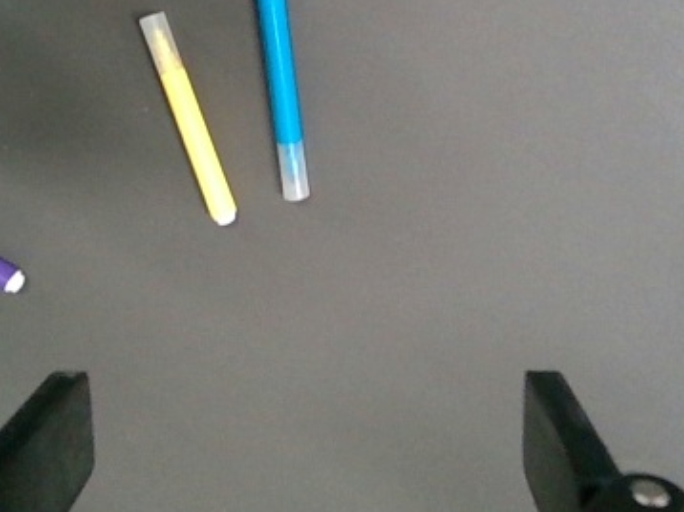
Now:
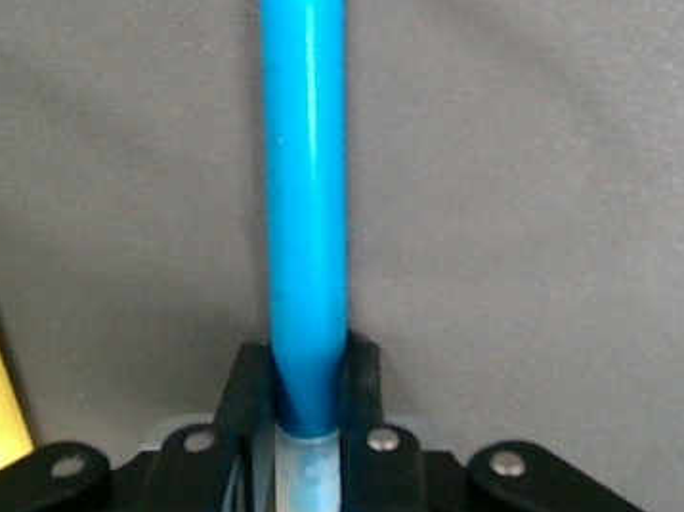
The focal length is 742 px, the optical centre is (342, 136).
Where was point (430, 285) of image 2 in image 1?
[353, 91]
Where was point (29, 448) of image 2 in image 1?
[215, 154]
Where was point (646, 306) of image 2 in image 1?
[430, 96]
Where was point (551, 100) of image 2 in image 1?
[390, 23]
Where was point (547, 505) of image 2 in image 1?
on the gripper
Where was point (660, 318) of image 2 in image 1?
[435, 100]
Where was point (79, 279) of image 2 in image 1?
[230, 94]
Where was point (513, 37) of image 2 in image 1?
[375, 2]
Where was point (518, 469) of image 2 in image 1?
on the gripper
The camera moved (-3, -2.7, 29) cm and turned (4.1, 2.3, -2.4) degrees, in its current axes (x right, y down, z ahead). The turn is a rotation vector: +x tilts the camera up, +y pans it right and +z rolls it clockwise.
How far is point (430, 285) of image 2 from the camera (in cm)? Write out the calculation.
Same point in image 1: (353, 91)
Lens distortion: small
Corrected for the turn = (353, 91) rotated by (-4.1, -2.3, 2.4) degrees = (324, 144)
Shift in y = 144 - 285 = -141 px
Pixels from centre = 144 - 136 = 8 px
Depth = (focal length · move down - pixels from centre · move ahead) / shift = (742 · (-2.7) - 8 · 29) / (-141) = (-2003.4 - 232) / (-141) = -2235.4 / (-141) = 15.9 cm
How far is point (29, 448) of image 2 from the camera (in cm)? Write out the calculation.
Same point in image 1: (215, 154)
Lens distortion: small
Corrected for the turn = (215, 154) rotated by (-4.1, -2.3, 2.4) degrees = (182, 202)
Shift in y = 202 - 448 = -246 px
Pixels from centre = 202 - 136 = 66 px
Depth = (focal length · move down - pixels from centre · move ahead) / shift = (742 · (-2.7) - 66 · 29) / (-246) = (-2003.4 - 1914) / (-246) = -3917.4 / (-246) = 15.9 cm
